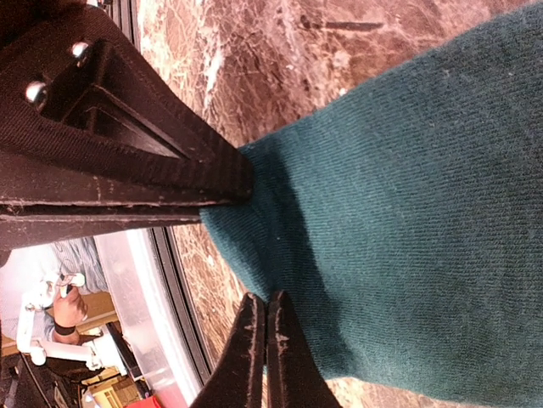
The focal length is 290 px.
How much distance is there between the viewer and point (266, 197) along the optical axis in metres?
0.09

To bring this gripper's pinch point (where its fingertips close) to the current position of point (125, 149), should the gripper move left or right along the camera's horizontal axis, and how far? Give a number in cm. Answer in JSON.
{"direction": "left", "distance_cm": 3.1}

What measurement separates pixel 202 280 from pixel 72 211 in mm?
109

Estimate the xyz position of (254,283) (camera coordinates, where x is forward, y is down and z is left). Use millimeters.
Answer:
(85, 23, 3)

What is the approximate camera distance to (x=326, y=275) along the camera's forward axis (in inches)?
3.16

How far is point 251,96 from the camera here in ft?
0.31

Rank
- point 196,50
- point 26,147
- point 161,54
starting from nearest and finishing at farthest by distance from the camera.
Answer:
1. point 26,147
2. point 196,50
3. point 161,54

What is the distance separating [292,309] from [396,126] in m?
0.05

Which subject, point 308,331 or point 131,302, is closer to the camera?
point 308,331

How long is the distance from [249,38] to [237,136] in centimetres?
3.6

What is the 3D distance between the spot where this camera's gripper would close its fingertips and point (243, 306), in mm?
13

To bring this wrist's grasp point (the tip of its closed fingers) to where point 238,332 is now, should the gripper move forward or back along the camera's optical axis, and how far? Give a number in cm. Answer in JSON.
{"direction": "back", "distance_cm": 2.2}

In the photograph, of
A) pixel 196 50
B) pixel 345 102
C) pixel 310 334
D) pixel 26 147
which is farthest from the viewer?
pixel 196 50

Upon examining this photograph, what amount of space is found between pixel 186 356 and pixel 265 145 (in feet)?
0.71

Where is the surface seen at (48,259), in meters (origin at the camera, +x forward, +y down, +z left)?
(0.795, 0.186, 0.730)

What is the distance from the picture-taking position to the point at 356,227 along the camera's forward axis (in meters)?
0.07

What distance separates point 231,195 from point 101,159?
36 millimetres

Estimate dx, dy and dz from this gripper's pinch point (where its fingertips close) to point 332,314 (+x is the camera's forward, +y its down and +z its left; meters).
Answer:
(0.001, 0.003, -0.020)

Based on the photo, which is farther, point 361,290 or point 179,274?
point 179,274

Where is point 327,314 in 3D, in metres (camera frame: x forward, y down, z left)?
(0.083, 0.033, -0.020)

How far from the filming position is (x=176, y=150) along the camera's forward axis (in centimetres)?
8.1

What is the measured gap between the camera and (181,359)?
0.23 meters

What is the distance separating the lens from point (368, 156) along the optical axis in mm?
63

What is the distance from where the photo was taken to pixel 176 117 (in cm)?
7.5

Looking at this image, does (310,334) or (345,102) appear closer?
(345,102)

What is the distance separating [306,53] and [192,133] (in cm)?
3.9

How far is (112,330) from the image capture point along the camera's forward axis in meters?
0.78
